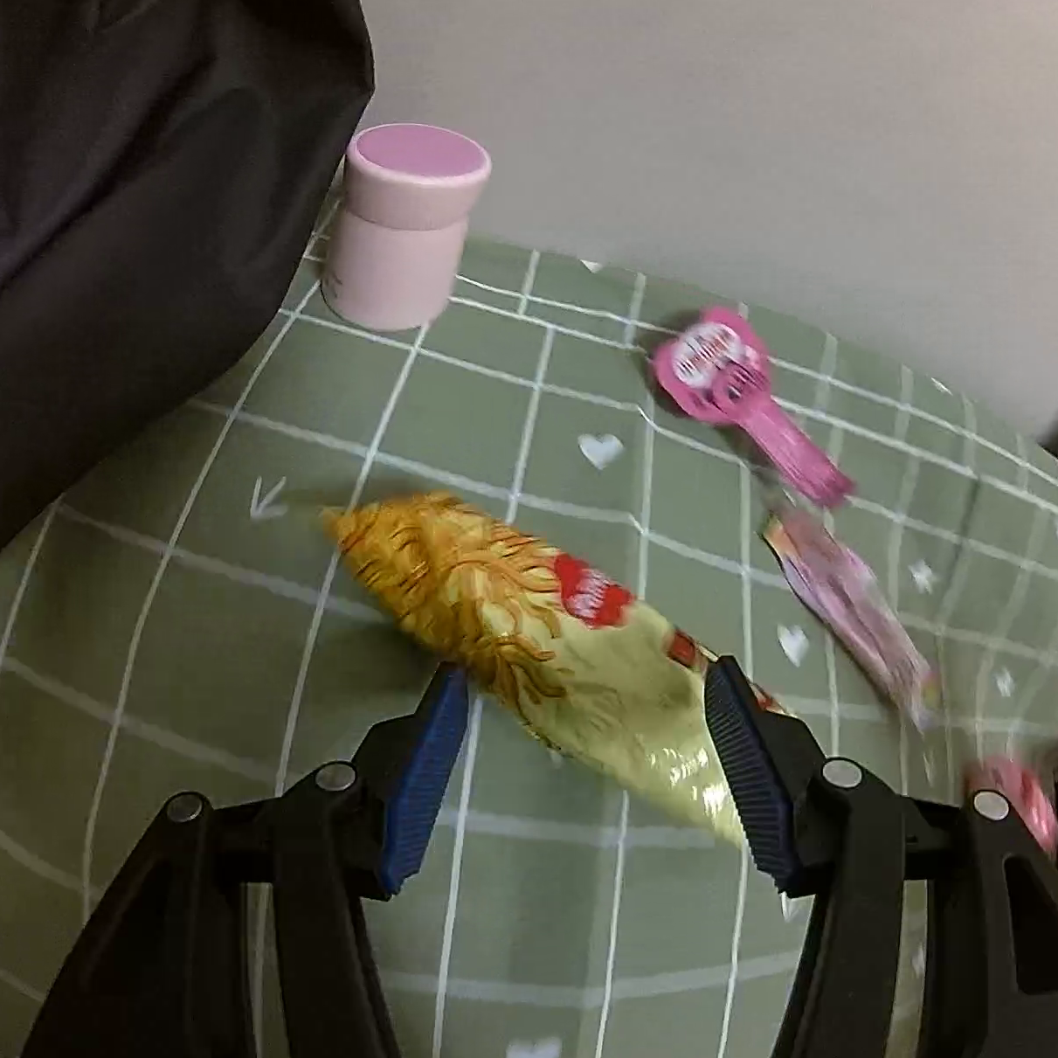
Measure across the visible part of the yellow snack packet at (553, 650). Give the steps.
Actual size: about 4.0 cm
Opposite edges: (509, 710), (609, 577)
Size in pixels = sqrt((609 - 509)^2 + (710 - 577)^2) = 166 px
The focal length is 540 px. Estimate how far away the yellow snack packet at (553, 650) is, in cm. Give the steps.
Distance from the camera = focal length * actual size / size in pixels = 540 * 4.0 / 166 = 13.0 cm
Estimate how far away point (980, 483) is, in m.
0.22
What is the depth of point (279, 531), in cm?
13.7
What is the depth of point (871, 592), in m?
0.20
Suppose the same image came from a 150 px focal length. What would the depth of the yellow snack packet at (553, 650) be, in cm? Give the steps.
Distance from the camera = focal length * actual size / size in pixels = 150 * 4.0 / 166 = 3.6 cm
